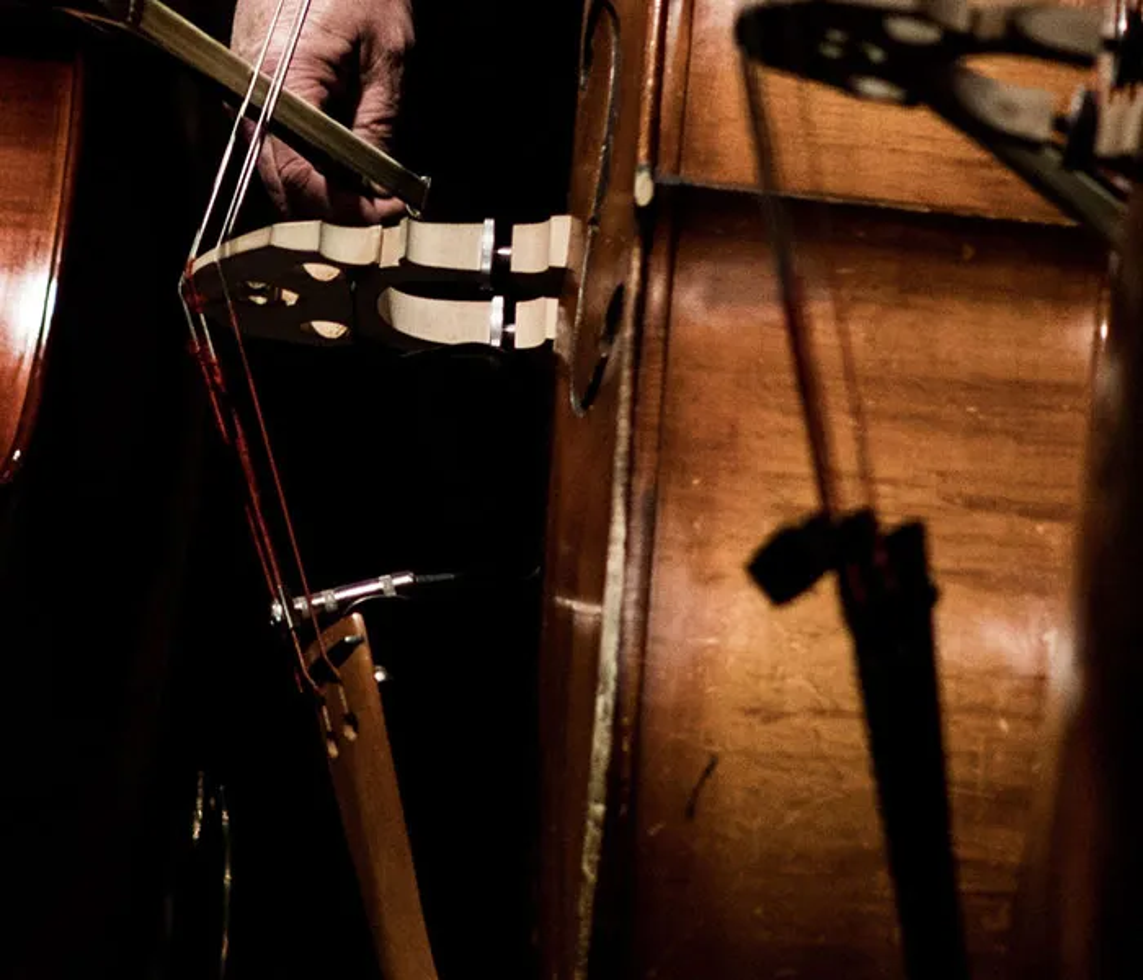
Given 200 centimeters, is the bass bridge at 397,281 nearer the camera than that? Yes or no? yes
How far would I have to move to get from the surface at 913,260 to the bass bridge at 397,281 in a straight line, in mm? approximately 245 millimeters
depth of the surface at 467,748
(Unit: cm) approximately 91.8 centimeters
